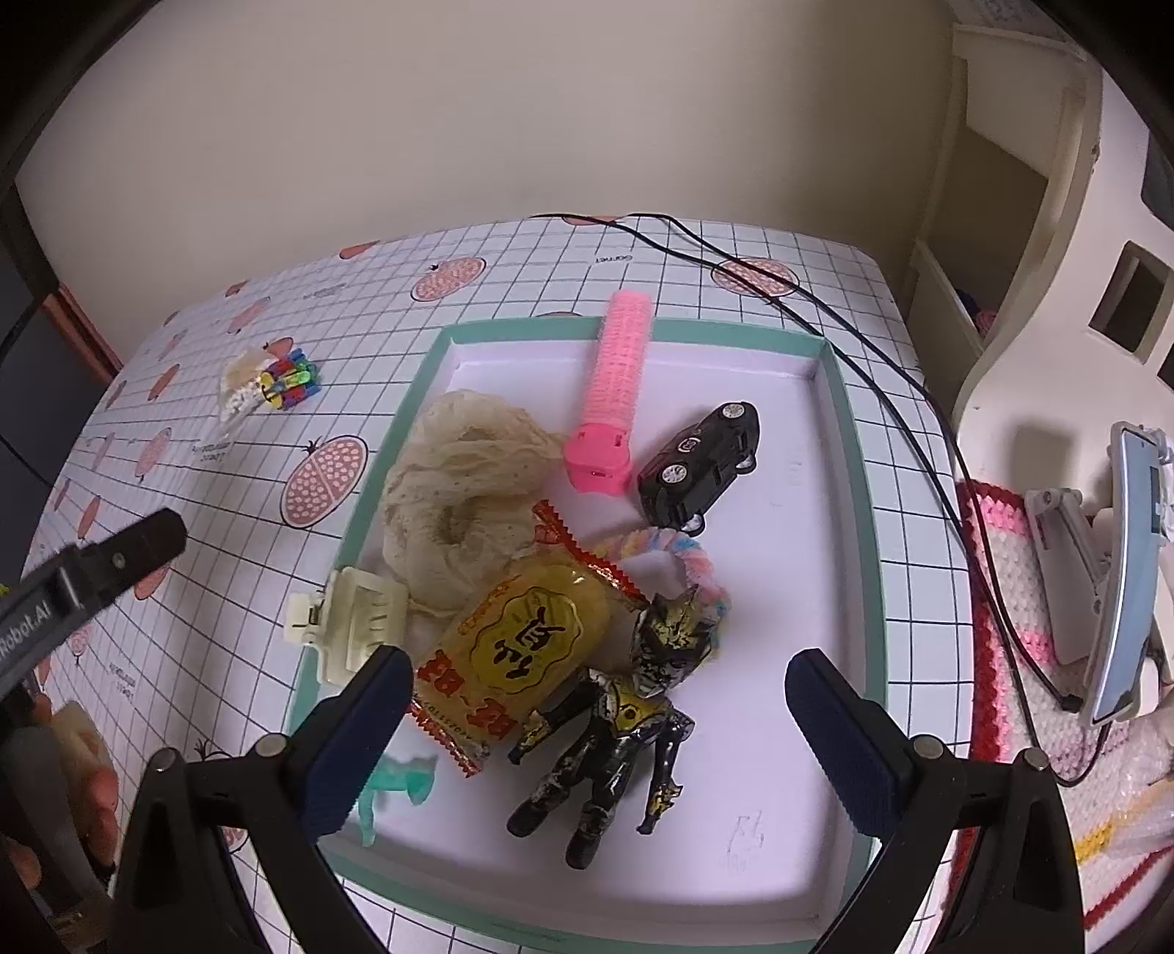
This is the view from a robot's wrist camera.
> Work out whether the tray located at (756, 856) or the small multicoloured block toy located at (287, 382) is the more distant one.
small multicoloured block toy
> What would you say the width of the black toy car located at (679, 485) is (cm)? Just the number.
3.2
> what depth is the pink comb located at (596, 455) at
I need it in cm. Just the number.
18.3
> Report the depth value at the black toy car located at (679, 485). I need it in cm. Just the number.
16.8
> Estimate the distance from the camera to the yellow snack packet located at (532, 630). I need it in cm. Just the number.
14.5
